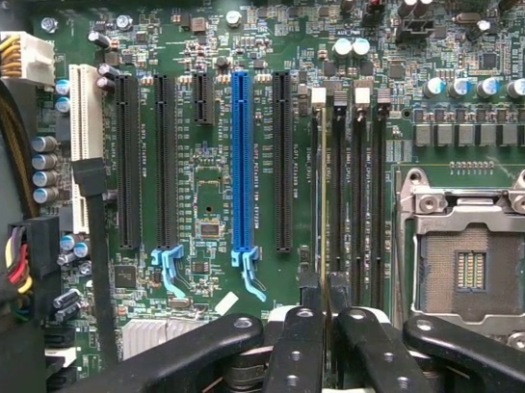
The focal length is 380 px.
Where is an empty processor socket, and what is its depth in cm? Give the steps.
Position in the image: (473, 263)
Edges: (420, 273), (520, 273)
Apparent size = 520 - 420 = 100 px
Real size ≈ 5.0 cm
Depth = focal length × real size / apparent size = 380 × 5.0 / 100 = 19.0 cm
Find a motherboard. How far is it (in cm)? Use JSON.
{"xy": [215, 45], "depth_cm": 19.7}
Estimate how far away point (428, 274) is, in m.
0.191
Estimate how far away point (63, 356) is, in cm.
20.3
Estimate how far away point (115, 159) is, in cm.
20.2
